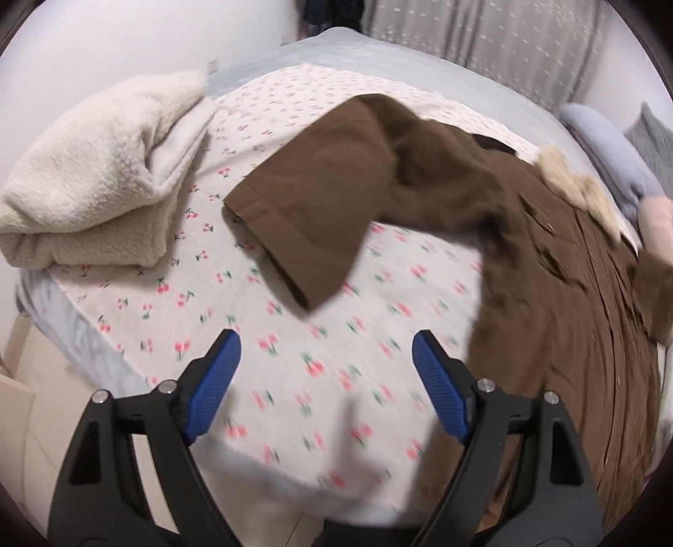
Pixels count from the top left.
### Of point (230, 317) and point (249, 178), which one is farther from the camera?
Probably point (249, 178).

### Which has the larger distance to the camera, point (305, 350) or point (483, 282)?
Point (483, 282) sits farther back.

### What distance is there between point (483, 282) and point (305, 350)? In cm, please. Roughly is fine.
The distance is about 18 cm.

